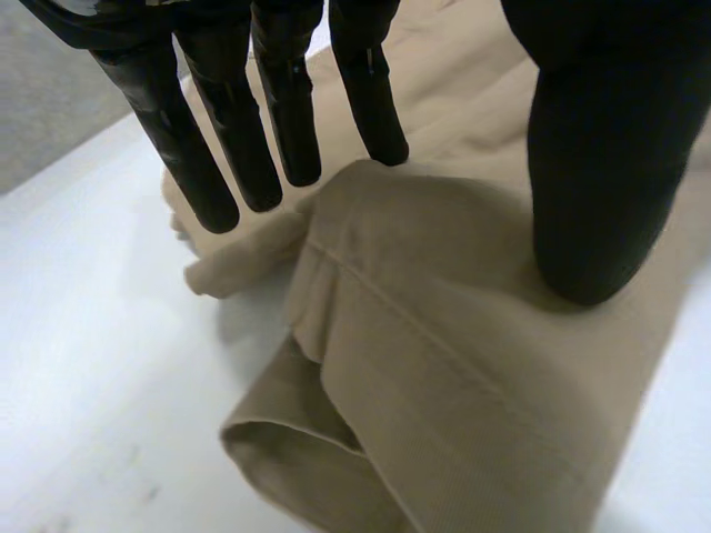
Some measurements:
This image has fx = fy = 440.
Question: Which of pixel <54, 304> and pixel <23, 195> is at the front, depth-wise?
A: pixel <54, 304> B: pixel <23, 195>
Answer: A

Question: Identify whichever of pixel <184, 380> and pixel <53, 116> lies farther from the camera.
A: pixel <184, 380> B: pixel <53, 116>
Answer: B

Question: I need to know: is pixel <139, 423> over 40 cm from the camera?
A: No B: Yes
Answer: A

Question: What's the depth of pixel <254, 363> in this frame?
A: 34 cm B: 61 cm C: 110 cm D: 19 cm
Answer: D

